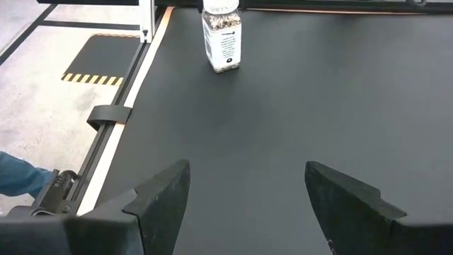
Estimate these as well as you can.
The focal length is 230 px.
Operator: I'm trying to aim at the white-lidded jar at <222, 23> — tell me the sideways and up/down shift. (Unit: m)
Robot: 0.017 m left and 0.077 m up to line up with the white-lidded jar at <222, 23>.
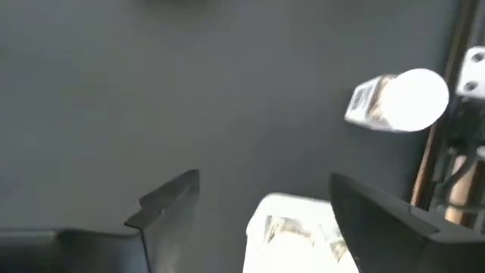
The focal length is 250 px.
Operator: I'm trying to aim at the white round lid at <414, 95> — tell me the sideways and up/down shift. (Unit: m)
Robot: 0.120 m right and 0.021 m up to line up with the white round lid at <414, 95>.
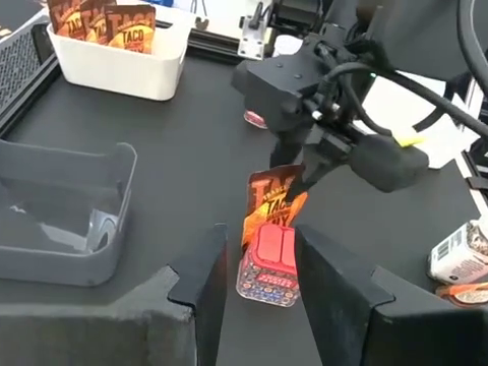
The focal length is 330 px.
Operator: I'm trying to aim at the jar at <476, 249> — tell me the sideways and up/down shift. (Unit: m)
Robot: 0.256 m right and 0.131 m down to line up with the jar at <476, 249>.
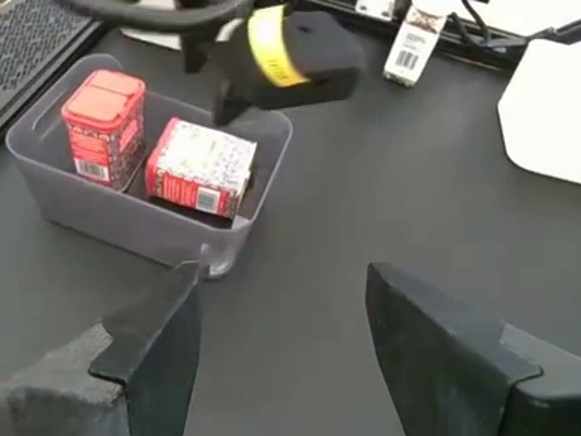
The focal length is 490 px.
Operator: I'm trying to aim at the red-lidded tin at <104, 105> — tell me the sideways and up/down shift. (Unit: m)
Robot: 0.117 m left and 0.000 m up to line up with the red-lidded tin at <104, 105>.
